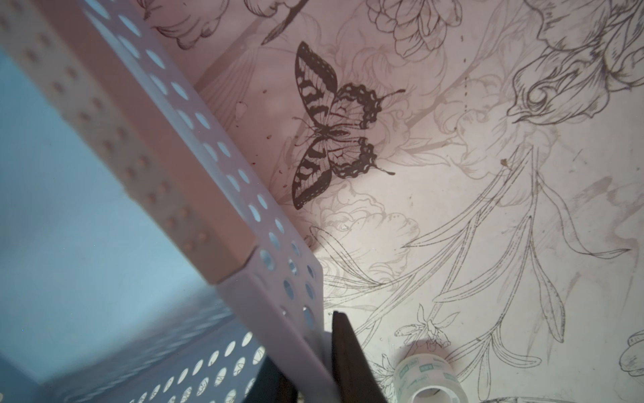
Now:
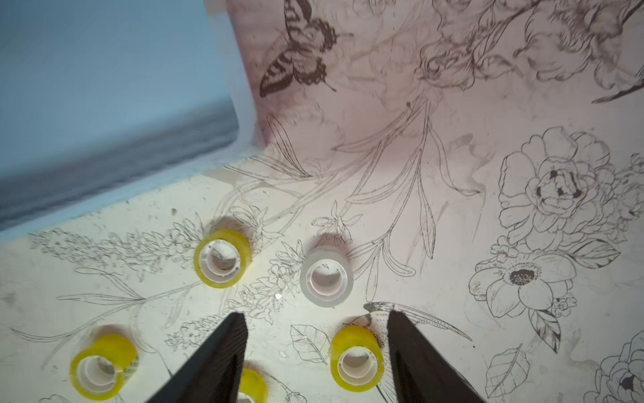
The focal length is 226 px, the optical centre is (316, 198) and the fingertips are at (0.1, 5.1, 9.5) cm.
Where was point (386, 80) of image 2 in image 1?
[465, 138]
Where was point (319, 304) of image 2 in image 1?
out of view
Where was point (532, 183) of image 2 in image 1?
out of view
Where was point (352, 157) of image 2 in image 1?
[433, 249]
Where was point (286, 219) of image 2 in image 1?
[363, 336]
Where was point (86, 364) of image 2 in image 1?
out of view
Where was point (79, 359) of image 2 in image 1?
out of view
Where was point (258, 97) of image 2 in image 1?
[293, 211]
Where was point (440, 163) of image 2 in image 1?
[563, 226]
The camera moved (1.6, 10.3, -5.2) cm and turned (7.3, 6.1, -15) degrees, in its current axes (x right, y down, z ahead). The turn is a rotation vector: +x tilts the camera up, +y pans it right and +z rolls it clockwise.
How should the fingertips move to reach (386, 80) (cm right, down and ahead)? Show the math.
In image 1: (465, 138)
Lens distortion: small
Without the rotation = (465, 138) rotated by (-7.3, -6.1, 15) degrees = (437, 205)
Shift in y = 205 − 80 = 125 px
Pixels from centre = 205 − 198 = 7 px
Depth = (focal length × move down − pixels from centre × move ahead) ÷ shift = (226 × 10.3 − 7 × (-5.2)) ÷ 125 = (2327.8 − (-36.4)) ÷ 125 = 2364.2 ÷ 125 = 18.9 cm
Right of the camera ≈ 5.9 cm
Down from the camera ≈ -9.3 cm
From the fingertips = (right, down, depth) − fingertips = (5.9, -9.3, 18.9) − (0.1, 5.1, 9.5) = (5.8, -14.4, 9.4) cm
Between the fingers? no
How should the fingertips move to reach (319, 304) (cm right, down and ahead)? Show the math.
In image 1: out of view, so can't triangulate
Estimated depth ≈ 19.9 cm
Right of the camera ≈ 0.2 cm
Down from the camera ≈ 8.7 cm
From the fingertips = (right, down, depth) − fingertips = (0.2, 8.7, 19.9) − (0.1, 5.1, 9.5) = (0.1, 3.6, 10.4) cm
Between the fingers? no
